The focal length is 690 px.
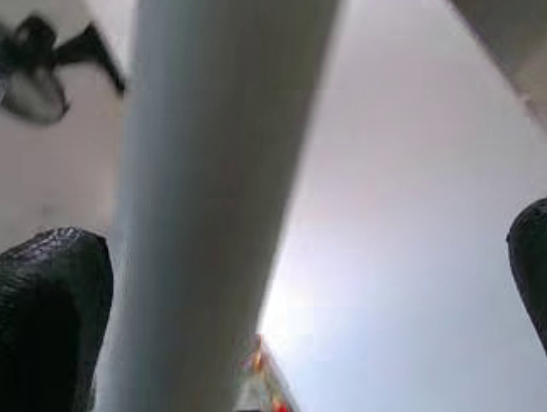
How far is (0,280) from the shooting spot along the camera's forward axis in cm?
7.6

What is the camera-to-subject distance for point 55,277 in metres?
0.081

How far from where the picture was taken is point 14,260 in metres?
0.082

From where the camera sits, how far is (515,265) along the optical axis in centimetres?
10.7

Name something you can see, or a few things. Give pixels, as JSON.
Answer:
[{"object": "leg", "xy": [226, 102]}]

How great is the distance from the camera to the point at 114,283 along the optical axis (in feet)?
0.348
